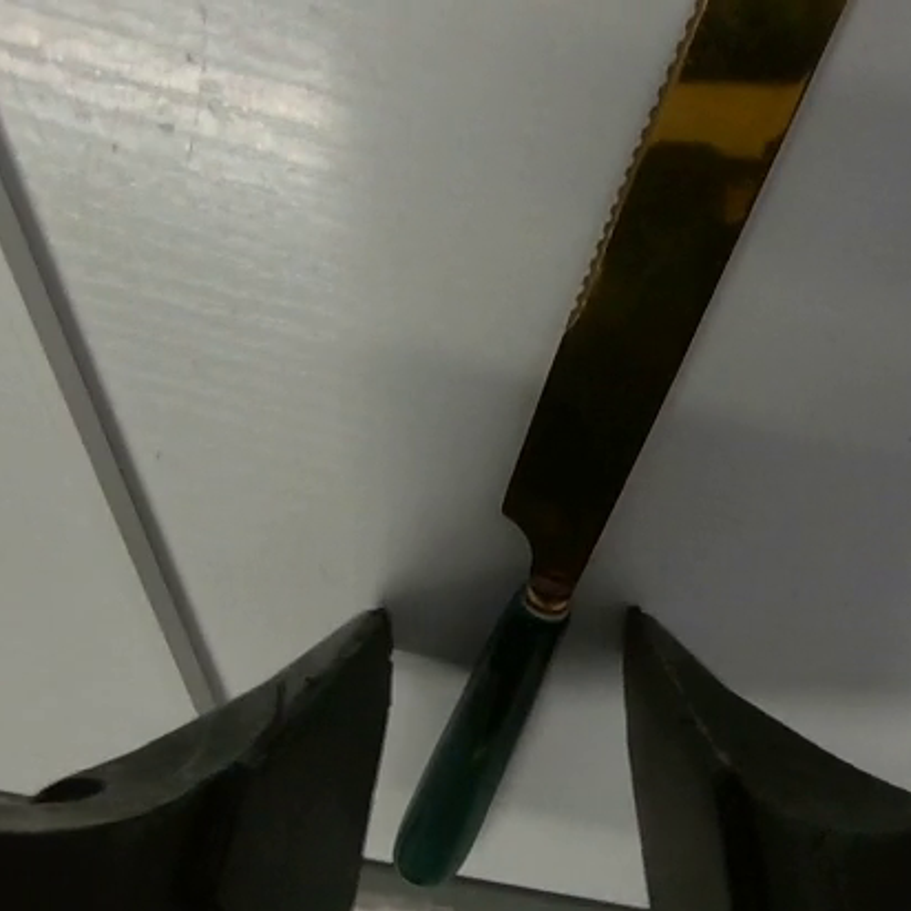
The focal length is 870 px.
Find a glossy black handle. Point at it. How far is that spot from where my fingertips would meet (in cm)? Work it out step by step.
Where the fingertips would meet: at (504, 634), depth ≈ 14.9 cm
Glossy black handle: at (469, 757), depth ≈ 15.6 cm
Ahead = object depth - fingertip depth = 15.6 - 14.9 = 0.7 cm
Right of the fingertips ≈ -0.6 cm
Down from the fingertips ≈ 2.3 cm
Total distance = √(ahead² + right² + down²) = √(0.7² + (-0.6)² + 2.3²) = 2.5 cm
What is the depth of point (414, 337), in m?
0.116
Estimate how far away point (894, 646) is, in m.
0.145
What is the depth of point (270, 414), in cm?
12.5
